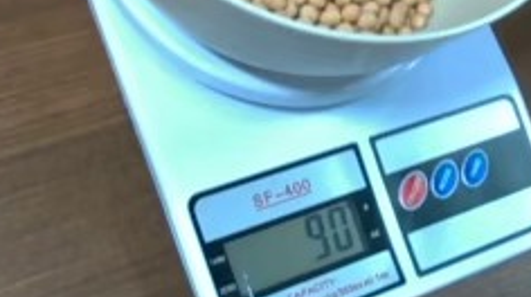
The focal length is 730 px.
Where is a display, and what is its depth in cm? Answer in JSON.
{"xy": [275, 255], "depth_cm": 25.5}
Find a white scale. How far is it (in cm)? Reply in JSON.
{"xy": [356, 190], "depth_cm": 26.8}
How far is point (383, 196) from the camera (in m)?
0.27
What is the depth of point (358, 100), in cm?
27.4
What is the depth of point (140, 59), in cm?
25.7
